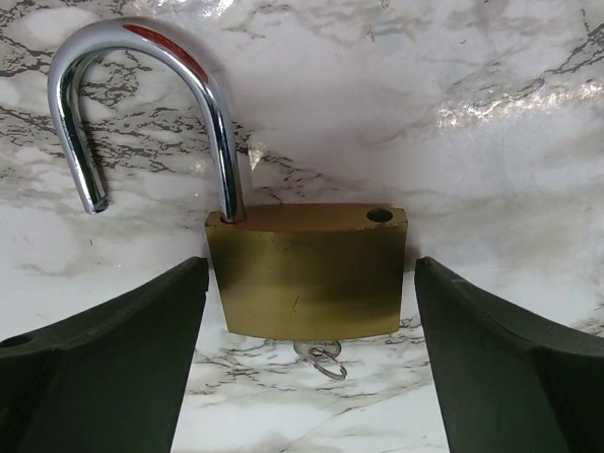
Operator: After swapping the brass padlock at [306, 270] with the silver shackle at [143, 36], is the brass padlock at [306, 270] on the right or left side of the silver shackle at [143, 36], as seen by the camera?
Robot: left
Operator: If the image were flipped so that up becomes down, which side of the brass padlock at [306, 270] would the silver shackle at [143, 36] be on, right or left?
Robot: left
